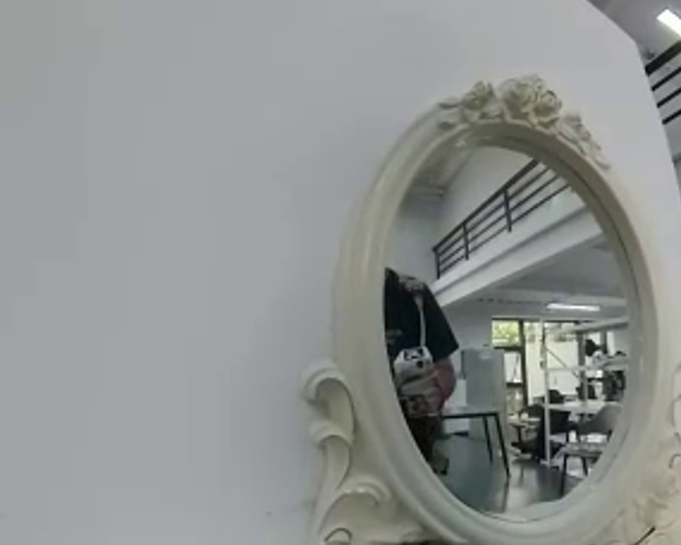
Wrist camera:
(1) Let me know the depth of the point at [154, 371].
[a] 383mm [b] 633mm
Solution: [a] 383mm
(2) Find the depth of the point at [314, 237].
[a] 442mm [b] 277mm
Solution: [a] 442mm
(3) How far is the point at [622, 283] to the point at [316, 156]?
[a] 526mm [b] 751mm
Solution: [a] 526mm
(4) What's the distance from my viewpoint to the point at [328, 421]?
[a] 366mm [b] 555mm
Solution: [a] 366mm
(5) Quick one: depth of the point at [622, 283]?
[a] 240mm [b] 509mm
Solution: [b] 509mm
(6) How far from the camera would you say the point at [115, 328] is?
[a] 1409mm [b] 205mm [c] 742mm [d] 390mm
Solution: [d] 390mm
